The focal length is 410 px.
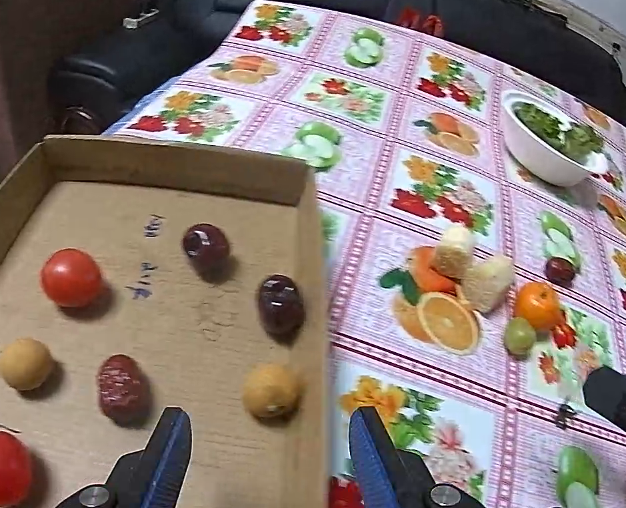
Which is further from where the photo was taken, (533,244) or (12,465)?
(533,244)

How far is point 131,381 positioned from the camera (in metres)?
0.16

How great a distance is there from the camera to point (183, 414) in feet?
0.35

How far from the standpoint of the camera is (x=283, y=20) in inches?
20.08

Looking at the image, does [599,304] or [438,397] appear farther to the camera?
[599,304]

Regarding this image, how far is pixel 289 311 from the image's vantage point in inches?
8.18

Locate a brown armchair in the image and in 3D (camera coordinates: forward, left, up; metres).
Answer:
[49, 20], at (0.948, 0.788, 0.781)

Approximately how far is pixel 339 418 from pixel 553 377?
0.16 metres

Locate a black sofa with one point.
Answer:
(395, 0)

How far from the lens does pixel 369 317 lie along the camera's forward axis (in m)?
0.25

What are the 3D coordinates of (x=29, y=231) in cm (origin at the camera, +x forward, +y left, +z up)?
(23.5, 19.3, 2.2)

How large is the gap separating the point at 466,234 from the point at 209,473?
21.9cm

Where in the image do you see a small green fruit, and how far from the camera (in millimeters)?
(520, 334), 239 millimeters

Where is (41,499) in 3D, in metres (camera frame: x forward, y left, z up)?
(0.128, 0.119, -0.105)

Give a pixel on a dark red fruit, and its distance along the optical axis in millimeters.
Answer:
(560, 269), 298 millimeters

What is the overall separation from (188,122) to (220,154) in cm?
12.0

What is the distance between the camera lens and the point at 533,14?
1239 millimetres

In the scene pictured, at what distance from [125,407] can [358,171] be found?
26.8 cm

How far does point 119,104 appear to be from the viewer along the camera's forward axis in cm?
111.8

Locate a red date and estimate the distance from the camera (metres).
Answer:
(119,387), 0.160 metres

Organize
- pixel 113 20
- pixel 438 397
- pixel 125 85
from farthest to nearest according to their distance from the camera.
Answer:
pixel 113 20, pixel 125 85, pixel 438 397

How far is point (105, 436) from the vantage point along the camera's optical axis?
0.16m
